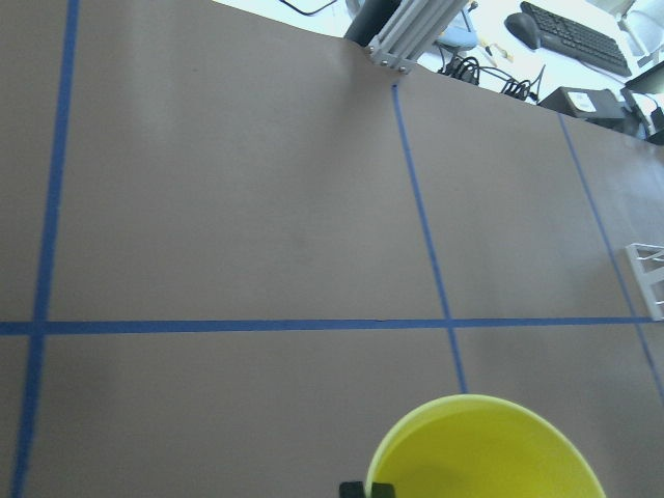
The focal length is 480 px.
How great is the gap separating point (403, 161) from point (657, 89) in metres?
0.826

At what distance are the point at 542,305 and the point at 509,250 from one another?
0.275 ft

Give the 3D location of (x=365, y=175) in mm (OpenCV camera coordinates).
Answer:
(40, -91, 577)

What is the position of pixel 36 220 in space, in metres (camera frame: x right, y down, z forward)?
(-0.231, -0.025, 0.376)

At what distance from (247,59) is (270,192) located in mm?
176

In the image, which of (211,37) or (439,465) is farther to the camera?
(211,37)

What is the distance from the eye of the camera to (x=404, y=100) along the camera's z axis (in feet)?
2.220

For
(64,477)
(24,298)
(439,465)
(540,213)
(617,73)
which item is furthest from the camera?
(617,73)

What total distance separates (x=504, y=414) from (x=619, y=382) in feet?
1.878

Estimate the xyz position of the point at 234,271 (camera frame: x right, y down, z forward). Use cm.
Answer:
(-8.9, 1.8, 44.2)

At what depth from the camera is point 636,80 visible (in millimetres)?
1031

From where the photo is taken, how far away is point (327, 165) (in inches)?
21.79

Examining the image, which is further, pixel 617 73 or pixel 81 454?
pixel 617 73

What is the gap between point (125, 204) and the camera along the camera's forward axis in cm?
41.6

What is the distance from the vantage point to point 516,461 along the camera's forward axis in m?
0.212

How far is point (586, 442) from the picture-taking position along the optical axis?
583 mm

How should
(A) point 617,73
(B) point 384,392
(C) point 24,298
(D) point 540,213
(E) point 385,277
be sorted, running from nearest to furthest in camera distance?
(C) point 24,298
(B) point 384,392
(E) point 385,277
(D) point 540,213
(A) point 617,73

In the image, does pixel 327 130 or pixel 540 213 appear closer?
pixel 327 130

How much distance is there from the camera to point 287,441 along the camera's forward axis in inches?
15.85

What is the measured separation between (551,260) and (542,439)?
0.546 meters

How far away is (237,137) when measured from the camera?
506mm

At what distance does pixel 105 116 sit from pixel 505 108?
2.064ft

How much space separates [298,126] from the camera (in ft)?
1.826
